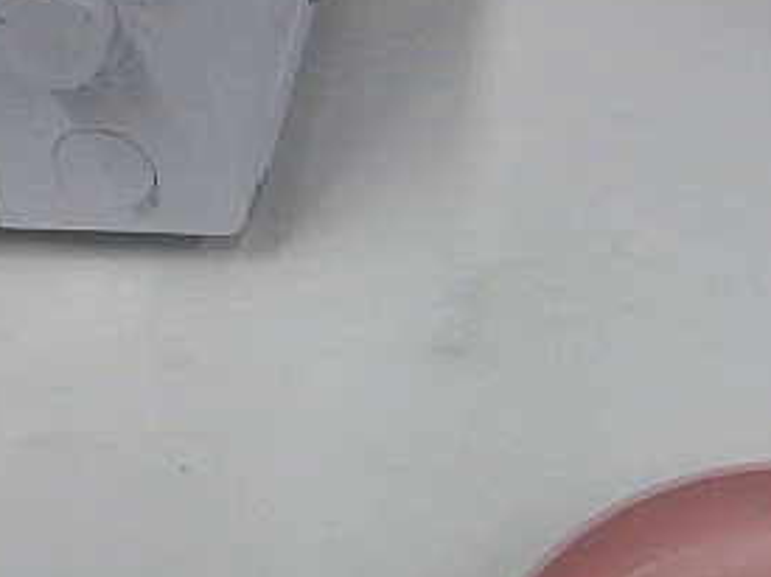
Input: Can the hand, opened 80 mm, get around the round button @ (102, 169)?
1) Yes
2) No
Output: 1) Yes
